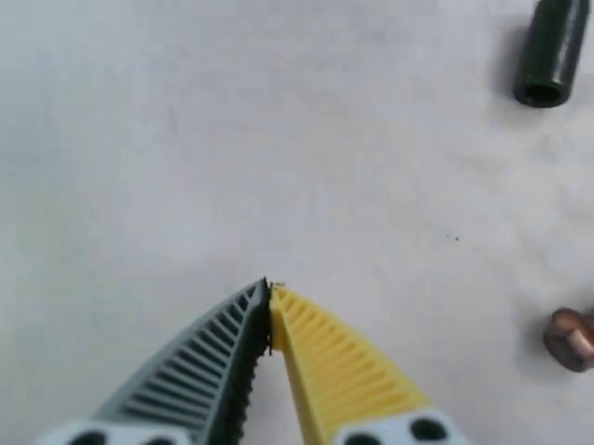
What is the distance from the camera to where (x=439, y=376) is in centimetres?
13.7

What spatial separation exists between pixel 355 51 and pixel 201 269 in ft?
0.33

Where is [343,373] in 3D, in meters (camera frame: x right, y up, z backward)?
(0.009, -0.031, -0.087)

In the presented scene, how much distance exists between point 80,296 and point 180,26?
4.42 inches

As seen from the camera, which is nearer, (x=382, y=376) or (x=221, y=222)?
(x=382, y=376)

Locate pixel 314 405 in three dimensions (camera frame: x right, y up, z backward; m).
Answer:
(0.003, -0.035, -0.081)

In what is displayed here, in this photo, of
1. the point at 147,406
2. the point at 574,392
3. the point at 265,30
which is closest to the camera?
the point at 147,406

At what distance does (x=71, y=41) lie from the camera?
174 millimetres

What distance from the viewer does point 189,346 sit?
0.10 metres

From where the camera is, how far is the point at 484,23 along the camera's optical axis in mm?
157

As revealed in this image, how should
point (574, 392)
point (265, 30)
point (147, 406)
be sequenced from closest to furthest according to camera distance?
point (147, 406) → point (574, 392) → point (265, 30)

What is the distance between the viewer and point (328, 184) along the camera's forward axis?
5.99 inches

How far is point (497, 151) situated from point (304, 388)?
110mm

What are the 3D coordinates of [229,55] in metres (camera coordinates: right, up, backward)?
(-0.027, 0.067, -0.165)

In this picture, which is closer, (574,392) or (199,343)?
(199,343)

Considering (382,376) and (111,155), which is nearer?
(382,376)

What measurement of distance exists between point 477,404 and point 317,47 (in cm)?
13.8

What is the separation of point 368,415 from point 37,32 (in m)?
0.20

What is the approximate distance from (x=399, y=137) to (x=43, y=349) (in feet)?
0.49

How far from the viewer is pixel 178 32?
16.9 centimetres

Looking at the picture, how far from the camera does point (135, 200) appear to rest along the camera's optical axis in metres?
0.16

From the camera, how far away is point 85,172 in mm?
163

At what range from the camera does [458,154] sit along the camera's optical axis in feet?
0.49
